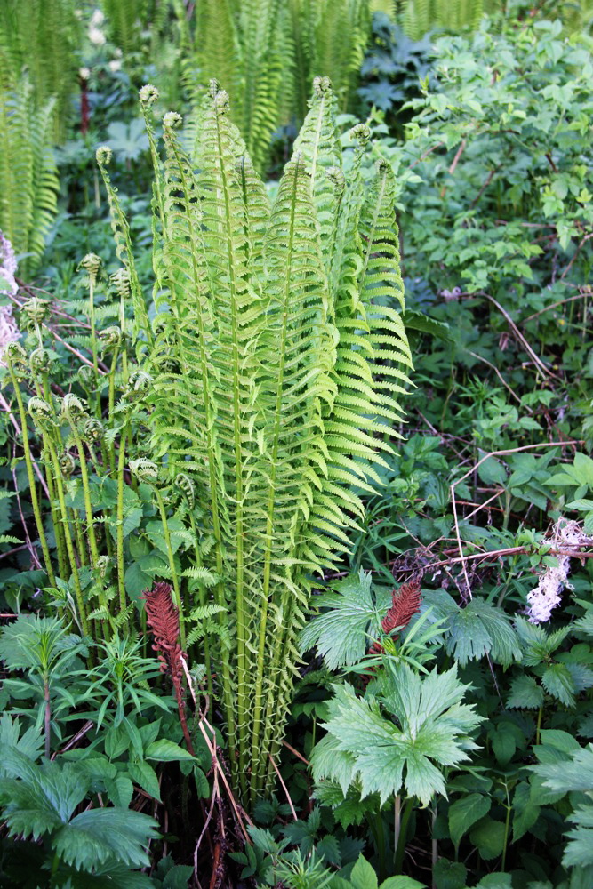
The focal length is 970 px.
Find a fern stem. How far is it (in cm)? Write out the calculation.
Position in the image: (236, 444)
Edges: (215, 118), (242, 785)
Size in pixels = √((242 − 215)² + (785 − 118)²) = 668 px
Physical size ≈ 86.8 cm
Depth = focal length × physical size ÷ size in pixels = 970 × 86.8 ÷ 668 = 126.0 cm
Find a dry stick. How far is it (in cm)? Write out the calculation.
Position in the image: (215, 758)
Edges: (180, 659), (249, 844)
Size in pixels = √((249 − 180)² + (844 − 659)²) = 197 px
Physical size ≈ 25.4 cm
Depth = focal length × physical size ÷ size in pixels = 970 × 25.4 ÷ 197 = 125.1 cm
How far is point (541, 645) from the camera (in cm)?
124.8
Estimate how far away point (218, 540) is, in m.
1.25
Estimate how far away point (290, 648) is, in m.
1.27
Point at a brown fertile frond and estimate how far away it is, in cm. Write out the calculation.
Position in the image: (168, 643)
Edges: (156, 584), (193, 755)
Size in pixels = √((193 − 156)² + (755 − 584)²) = 175 px
Physical size ≈ 20.3 cm
Depth = focal length × physical size ÷ size in pixels = 970 × 20.3 ÷ 175 = 112.5 cm
